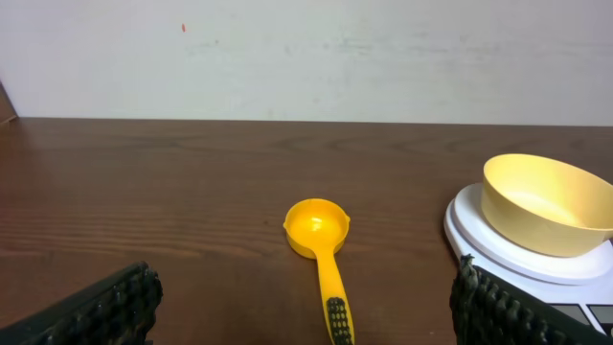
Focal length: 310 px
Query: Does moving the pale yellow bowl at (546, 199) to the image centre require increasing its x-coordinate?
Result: no
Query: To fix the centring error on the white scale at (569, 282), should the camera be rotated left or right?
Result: right
